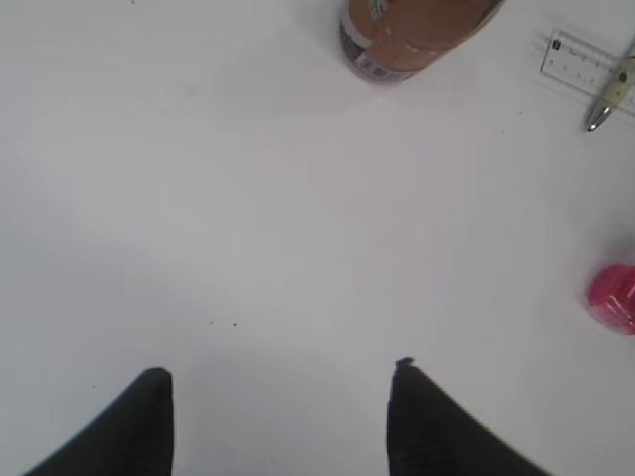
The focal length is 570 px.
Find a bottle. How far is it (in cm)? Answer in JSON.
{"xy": [613, 295], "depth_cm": 34.2}
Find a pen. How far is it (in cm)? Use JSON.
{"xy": [626, 74], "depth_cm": 34.9}
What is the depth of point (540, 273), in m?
0.352
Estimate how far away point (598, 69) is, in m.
0.355
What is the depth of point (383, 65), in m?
0.299
